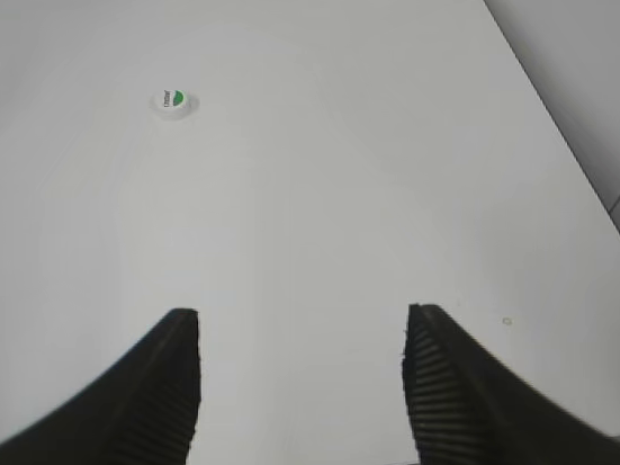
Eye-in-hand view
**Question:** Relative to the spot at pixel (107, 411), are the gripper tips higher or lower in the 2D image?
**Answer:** higher

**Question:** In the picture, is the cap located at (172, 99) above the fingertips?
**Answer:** yes

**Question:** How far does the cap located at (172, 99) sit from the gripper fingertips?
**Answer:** 43.2 cm

